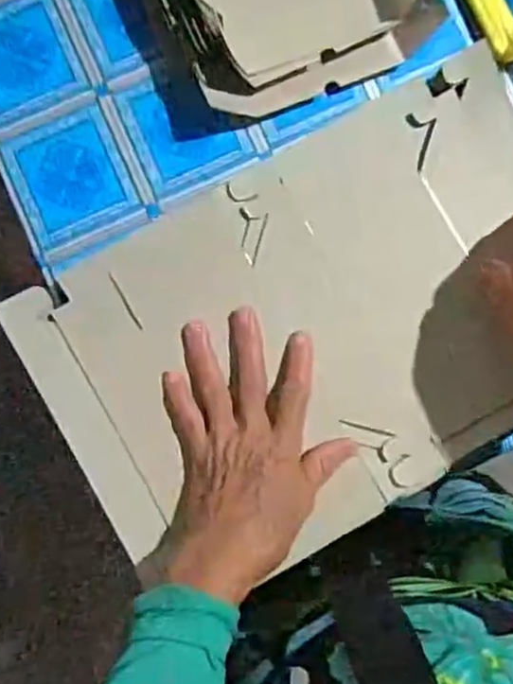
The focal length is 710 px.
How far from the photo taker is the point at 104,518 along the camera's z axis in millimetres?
487

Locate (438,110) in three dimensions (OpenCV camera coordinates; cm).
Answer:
(13.0, -16.6, 49.9)

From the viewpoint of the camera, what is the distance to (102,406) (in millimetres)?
497

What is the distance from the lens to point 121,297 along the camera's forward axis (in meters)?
0.499

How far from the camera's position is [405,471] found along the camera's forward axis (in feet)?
1.620

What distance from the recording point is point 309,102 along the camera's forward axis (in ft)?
1.724

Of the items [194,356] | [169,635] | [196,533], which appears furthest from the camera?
[194,356]

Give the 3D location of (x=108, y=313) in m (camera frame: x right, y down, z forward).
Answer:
(-0.105, -0.020, 0.498)

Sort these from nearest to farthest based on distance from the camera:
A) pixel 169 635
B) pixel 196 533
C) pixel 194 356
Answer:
pixel 169 635, pixel 196 533, pixel 194 356

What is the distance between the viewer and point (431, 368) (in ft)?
1.575

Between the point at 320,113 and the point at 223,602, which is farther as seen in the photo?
the point at 320,113

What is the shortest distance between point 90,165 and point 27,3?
132 millimetres

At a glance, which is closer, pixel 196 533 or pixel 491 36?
pixel 196 533

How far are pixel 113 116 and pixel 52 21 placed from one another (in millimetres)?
86

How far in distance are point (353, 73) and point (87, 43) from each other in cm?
20.0

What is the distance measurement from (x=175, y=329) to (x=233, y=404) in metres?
0.069

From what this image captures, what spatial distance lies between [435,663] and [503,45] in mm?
410

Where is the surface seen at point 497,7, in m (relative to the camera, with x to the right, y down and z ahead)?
(0.176, -0.245, 0.506)

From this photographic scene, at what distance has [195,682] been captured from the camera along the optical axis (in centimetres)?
39.3

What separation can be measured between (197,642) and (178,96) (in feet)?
1.204

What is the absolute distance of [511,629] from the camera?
1.228ft

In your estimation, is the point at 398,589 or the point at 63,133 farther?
the point at 63,133

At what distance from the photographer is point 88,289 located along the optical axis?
1.624 feet
